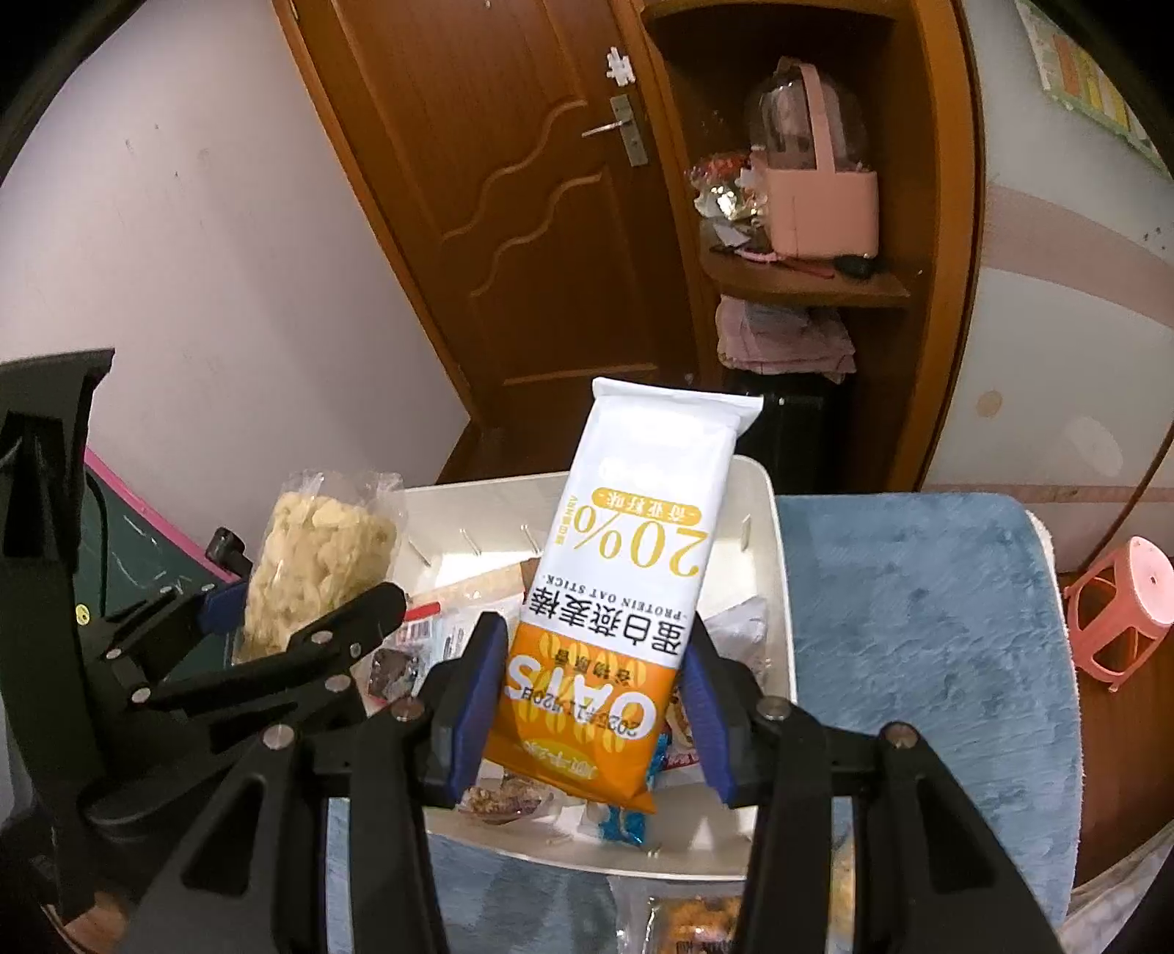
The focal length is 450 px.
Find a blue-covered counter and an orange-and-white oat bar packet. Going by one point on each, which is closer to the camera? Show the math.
Blue-covered counter: at (918, 624), depth ≈ 24.7 cm
Orange-and-white oat bar packet: at (624, 588), depth ≈ 10.8 cm
Depths: 10.8 < 24.7
Closer to the camera: orange-and-white oat bar packet
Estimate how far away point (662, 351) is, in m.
1.286
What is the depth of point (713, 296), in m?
1.073
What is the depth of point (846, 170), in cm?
41.2
